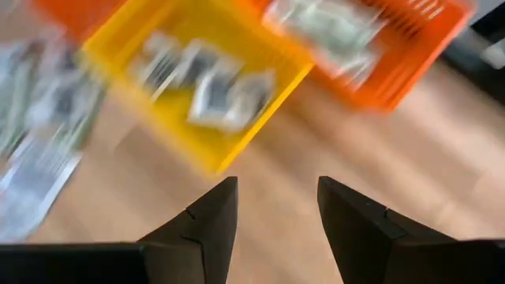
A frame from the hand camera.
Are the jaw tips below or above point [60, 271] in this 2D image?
above
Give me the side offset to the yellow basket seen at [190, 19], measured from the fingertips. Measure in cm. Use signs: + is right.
-7.7
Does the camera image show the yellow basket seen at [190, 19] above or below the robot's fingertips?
above
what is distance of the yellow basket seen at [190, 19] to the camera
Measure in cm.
25.5
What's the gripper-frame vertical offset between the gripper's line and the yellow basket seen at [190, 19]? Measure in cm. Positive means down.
-8.1
